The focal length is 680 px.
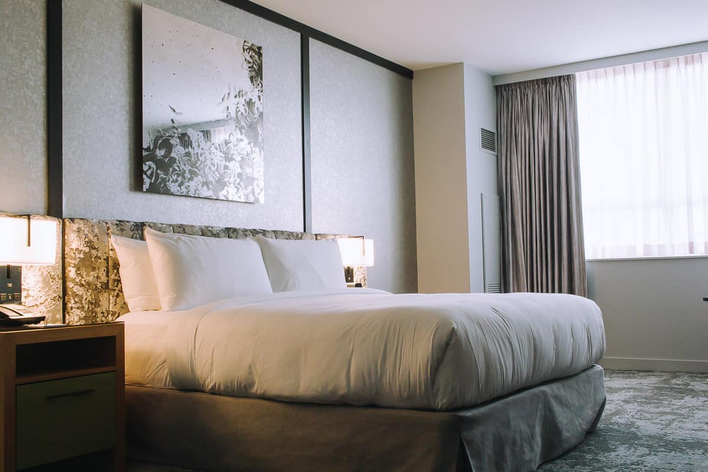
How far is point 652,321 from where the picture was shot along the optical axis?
5.93m

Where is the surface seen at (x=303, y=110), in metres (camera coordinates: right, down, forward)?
(-0.38, -0.95, 5.14)

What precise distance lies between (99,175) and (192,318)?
1.14m

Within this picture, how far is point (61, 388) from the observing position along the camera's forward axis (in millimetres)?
2643

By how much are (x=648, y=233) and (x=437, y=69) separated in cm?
241

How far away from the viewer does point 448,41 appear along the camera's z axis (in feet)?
18.6

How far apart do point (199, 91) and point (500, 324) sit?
2.58 m

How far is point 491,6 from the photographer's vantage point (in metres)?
4.92

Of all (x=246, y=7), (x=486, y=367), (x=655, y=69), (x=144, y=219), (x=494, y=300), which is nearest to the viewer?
(x=486, y=367)

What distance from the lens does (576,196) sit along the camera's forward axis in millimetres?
6305

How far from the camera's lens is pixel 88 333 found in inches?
108

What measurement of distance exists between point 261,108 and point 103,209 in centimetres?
148

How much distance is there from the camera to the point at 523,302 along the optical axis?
291 cm

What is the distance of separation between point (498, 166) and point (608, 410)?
3274 mm

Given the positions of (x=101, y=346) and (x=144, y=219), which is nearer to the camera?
(x=101, y=346)

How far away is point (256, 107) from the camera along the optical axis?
15.3ft

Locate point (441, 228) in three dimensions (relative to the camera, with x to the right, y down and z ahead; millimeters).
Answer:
(814, -74, 6328)

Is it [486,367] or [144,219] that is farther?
[144,219]

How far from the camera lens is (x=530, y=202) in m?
6.54

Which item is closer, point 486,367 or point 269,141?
point 486,367

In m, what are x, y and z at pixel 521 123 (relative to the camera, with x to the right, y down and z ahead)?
(1.64, -1.10, 6.65)

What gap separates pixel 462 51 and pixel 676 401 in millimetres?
3317

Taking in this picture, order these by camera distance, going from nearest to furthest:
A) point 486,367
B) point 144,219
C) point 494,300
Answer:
point 486,367 < point 494,300 < point 144,219
